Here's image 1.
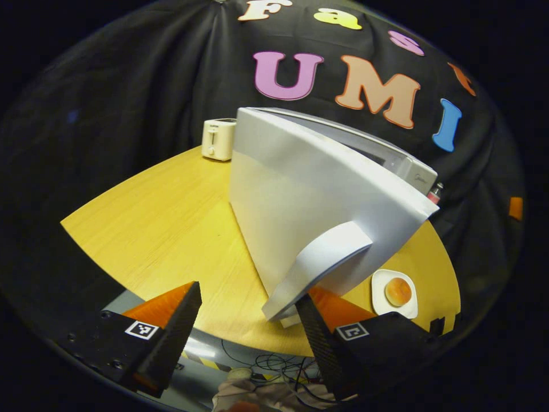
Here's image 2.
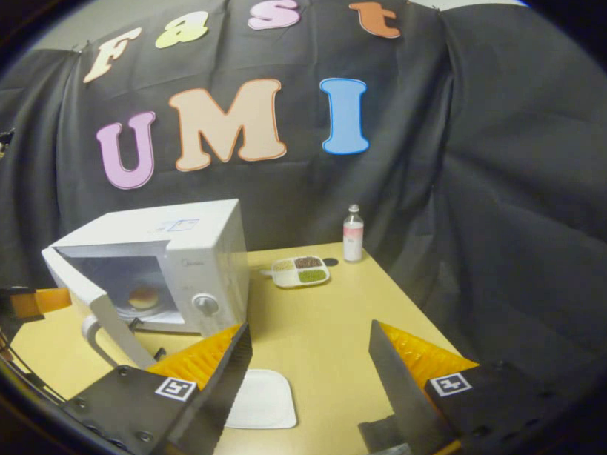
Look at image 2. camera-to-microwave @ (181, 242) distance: 32 centimeters
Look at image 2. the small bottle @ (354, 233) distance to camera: 66 centimeters
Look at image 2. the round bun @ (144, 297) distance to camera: 45 centimeters
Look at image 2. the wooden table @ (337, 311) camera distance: 49 centimeters
